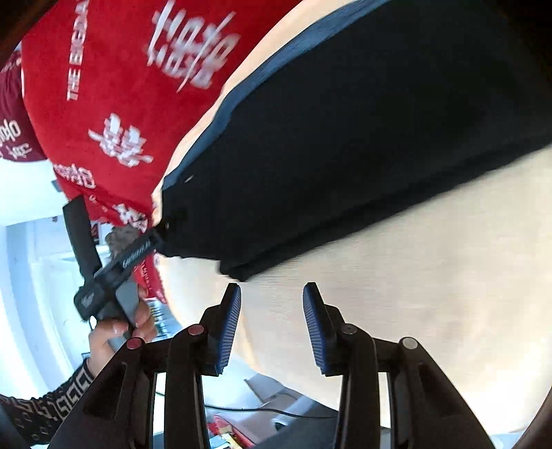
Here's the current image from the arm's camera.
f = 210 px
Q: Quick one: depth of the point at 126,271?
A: 15.3 centimeters
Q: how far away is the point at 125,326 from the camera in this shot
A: 14.2 centimeters
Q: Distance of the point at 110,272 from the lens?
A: 14.1 centimeters
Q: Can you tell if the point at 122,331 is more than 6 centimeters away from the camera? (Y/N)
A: Y
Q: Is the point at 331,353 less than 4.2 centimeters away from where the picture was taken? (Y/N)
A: N
